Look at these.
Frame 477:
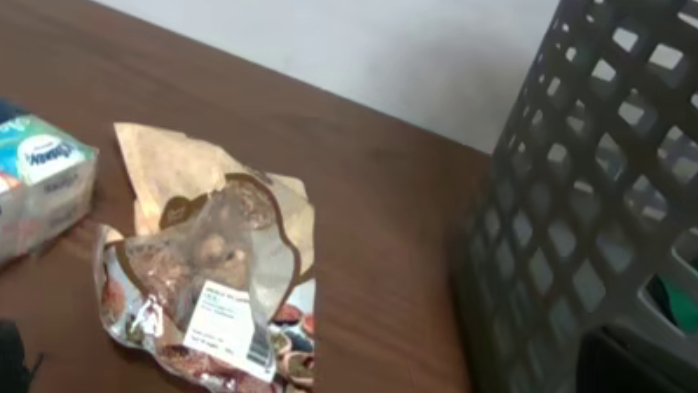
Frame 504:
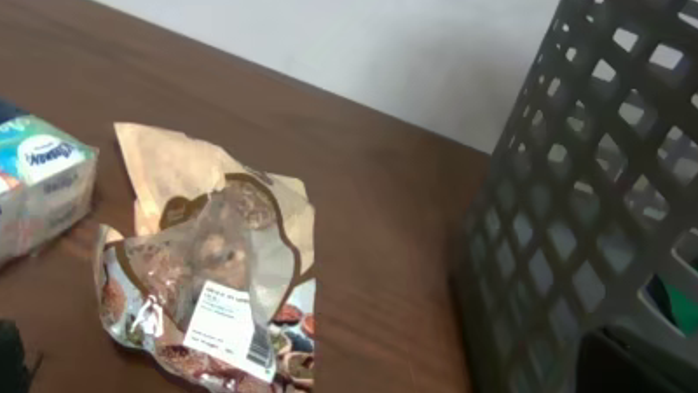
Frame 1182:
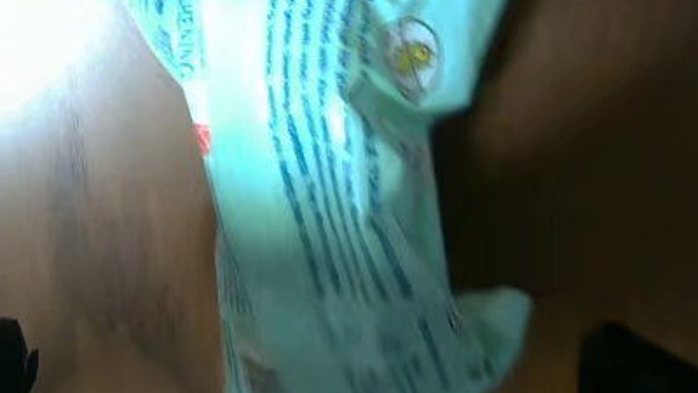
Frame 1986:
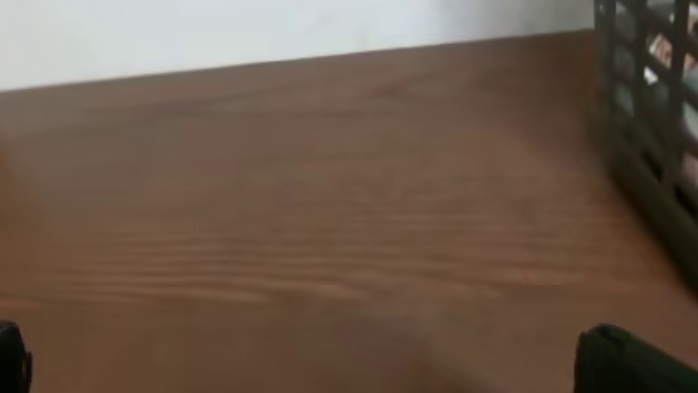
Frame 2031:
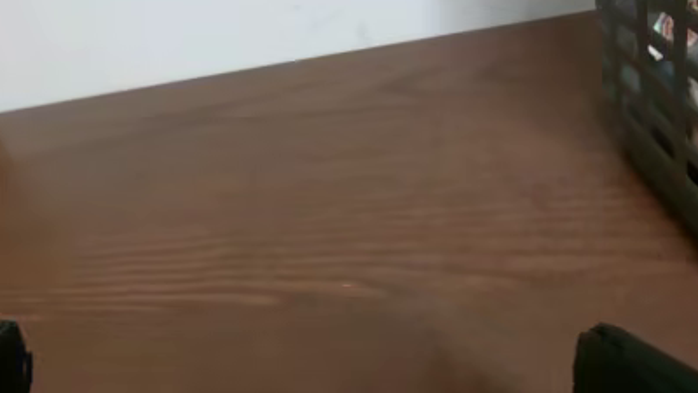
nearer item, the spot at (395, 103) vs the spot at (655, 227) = the spot at (655, 227)
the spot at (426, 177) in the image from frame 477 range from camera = 55 cm
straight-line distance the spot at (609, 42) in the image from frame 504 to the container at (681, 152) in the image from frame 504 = 8 cm
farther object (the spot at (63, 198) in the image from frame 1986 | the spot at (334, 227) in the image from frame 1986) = the spot at (63, 198) in the image from frame 1986
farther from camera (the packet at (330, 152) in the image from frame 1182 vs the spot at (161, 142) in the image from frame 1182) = the spot at (161, 142) in the image from frame 1182
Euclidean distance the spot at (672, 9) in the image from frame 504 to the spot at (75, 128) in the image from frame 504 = 37 cm
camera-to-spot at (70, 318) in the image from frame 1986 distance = 34 cm
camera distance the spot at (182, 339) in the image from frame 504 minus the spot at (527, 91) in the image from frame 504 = -9 cm
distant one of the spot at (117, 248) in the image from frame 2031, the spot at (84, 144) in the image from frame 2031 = the spot at (84, 144) in the image from frame 2031
